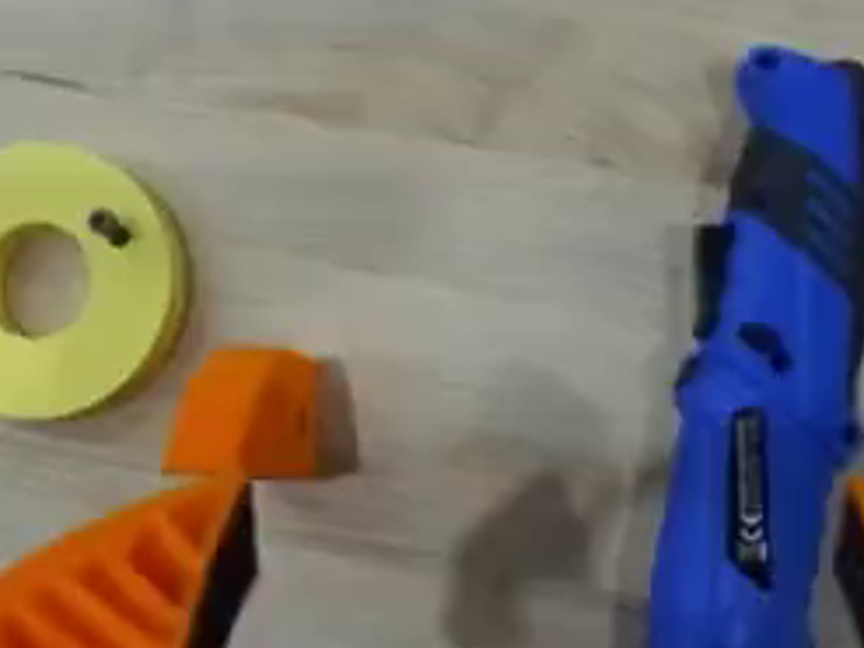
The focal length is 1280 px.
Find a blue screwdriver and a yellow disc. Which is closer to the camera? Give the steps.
Blue screwdriver: pixel (788, 260), depth ≈ 36.5 cm
Yellow disc: pixel (43, 183), depth ≈ 41.0 cm
Depths: 36.5 < 41.0
Closer to the camera: blue screwdriver
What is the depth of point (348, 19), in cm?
42.0
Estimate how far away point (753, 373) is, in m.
0.361
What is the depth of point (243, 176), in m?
0.420
